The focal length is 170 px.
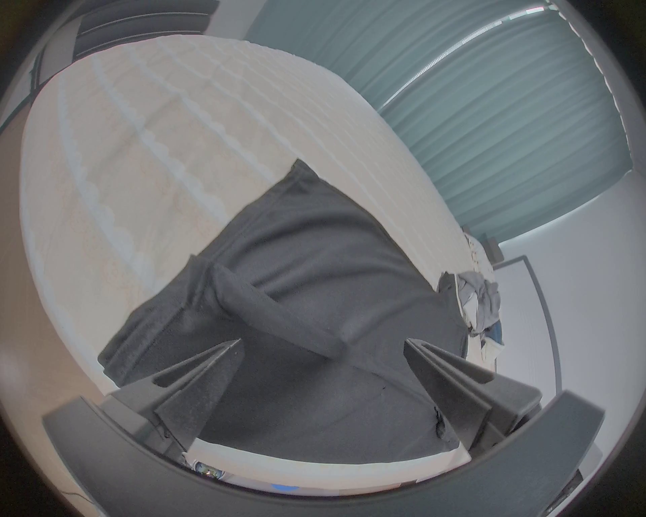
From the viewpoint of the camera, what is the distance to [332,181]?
0.828 ft

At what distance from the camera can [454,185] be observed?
48.67 inches

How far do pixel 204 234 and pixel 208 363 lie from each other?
100mm

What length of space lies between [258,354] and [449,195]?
181.5 cm

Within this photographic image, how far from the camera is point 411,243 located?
35.7cm

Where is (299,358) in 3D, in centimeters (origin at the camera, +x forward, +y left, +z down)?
(13.3, 1.9, 8.4)

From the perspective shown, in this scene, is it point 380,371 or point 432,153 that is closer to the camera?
point 380,371

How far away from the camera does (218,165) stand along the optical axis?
5.83 inches

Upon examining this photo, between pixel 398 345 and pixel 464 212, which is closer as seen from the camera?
pixel 398 345

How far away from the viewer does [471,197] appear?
1221 millimetres

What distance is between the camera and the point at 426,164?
48.99 inches

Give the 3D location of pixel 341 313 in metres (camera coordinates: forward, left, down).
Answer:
(0.174, -0.019, 0.055)

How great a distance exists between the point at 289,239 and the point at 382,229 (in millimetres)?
173

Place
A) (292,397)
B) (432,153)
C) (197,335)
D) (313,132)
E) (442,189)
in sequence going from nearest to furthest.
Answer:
1. (197,335)
2. (292,397)
3. (313,132)
4. (432,153)
5. (442,189)

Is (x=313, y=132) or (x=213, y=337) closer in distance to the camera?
(x=213, y=337)

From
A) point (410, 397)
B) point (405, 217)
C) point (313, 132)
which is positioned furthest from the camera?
point (405, 217)

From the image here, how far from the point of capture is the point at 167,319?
3.47 inches

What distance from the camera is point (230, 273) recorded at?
124 millimetres

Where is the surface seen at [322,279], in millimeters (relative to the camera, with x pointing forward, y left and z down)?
(174, 0, 21)

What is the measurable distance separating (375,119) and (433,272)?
760mm

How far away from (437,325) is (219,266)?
39.0cm

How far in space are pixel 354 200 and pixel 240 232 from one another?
194 mm

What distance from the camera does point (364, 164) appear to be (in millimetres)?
353
